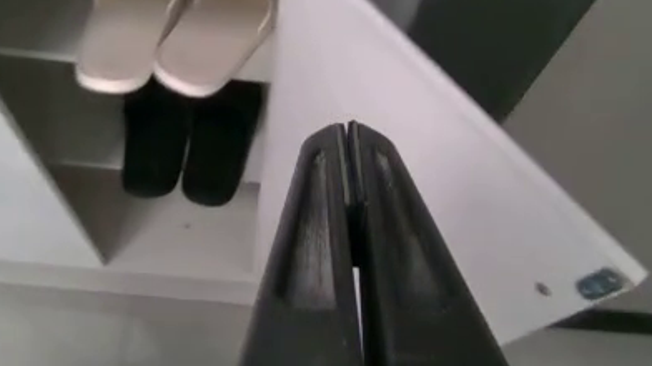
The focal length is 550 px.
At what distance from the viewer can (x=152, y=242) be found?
3.109 ft

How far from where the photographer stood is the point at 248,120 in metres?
0.772

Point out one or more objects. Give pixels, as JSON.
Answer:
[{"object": "door", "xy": [446, 207]}, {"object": "slippers", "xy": [207, 42]}]

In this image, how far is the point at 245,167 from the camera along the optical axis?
78.0 centimetres

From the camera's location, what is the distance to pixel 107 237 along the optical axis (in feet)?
3.085

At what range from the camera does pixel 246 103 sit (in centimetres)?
77.2

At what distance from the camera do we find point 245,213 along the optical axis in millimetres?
994

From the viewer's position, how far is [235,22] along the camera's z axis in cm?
57.0
